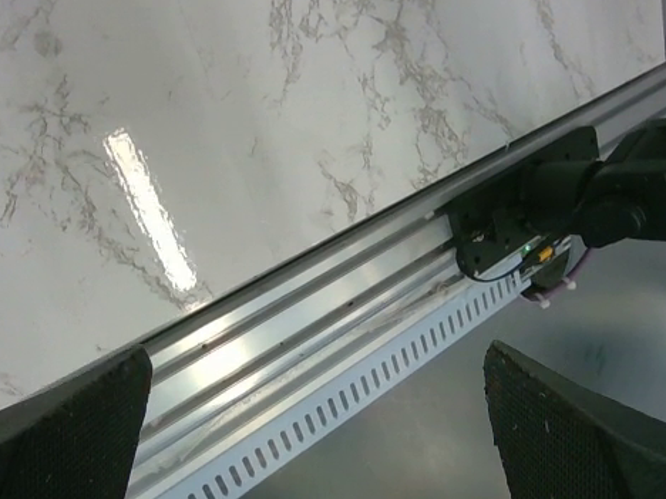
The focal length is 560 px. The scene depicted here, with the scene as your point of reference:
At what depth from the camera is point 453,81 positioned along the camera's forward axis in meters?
0.453

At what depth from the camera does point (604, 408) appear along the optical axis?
96 mm

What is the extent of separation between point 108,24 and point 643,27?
1.761 feet

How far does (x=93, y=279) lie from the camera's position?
12.44 inches

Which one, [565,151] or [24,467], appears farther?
[565,151]

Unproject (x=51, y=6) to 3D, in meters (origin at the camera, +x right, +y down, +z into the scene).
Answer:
(-0.146, -0.126, 0.291)

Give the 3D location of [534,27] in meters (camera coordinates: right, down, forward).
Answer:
(0.175, -0.193, 0.498)

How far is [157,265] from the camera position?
1.102ft

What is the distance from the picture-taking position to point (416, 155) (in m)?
0.440

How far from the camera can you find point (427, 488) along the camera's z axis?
0.486 m

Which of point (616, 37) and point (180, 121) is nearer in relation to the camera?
point (180, 121)

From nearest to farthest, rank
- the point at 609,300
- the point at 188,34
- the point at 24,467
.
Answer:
the point at 24,467 < the point at 188,34 < the point at 609,300

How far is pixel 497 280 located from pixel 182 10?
0.339 metres

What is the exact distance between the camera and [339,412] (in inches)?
16.64

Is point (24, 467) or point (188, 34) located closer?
point (24, 467)

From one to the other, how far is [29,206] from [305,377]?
21.3 cm

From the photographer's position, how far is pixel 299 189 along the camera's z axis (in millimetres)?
385

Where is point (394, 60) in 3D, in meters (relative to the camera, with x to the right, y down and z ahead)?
(0.045, -0.139, 0.418)

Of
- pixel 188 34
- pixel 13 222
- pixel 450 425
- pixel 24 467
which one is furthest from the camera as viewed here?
pixel 450 425

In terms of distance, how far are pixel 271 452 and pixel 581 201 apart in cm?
30.5

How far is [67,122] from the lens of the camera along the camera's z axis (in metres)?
0.300

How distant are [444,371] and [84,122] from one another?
34.2 centimetres

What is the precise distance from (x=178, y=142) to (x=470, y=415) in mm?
354
